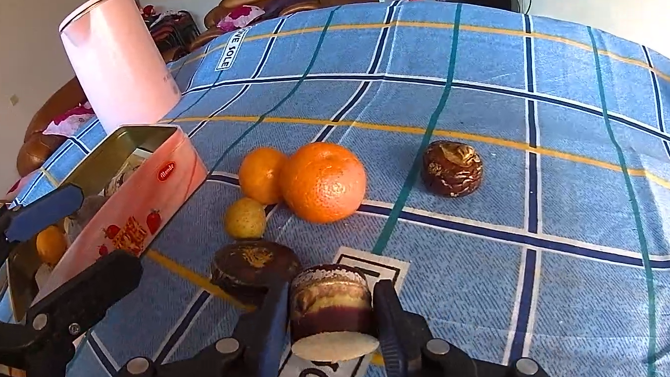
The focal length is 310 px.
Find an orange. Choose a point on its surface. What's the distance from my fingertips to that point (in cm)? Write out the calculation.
Where the fingertips would meet: pixel (331, 293), depth ≈ 12.9 cm
Orange: pixel (324, 180), depth ≈ 15.2 cm
Forward = object depth - fingertip depth = 15.2 - 12.9 = 2.3 cm
Right of the fingertips ≈ -0.3 cm
Down from the fingertips ≈ -5.1 cm
Straight-line distance = √(forward² + right² + down²) = √(2.3² + (-0.3)² + (-5.1)²) = 5.6 cm
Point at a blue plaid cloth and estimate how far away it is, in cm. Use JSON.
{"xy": [580, 258], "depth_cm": 11.4}
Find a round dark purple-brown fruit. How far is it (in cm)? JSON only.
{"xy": [244, 269], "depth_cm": 13.1}
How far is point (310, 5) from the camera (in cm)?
278.2
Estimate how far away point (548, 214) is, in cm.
13.7
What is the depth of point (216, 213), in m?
0.199
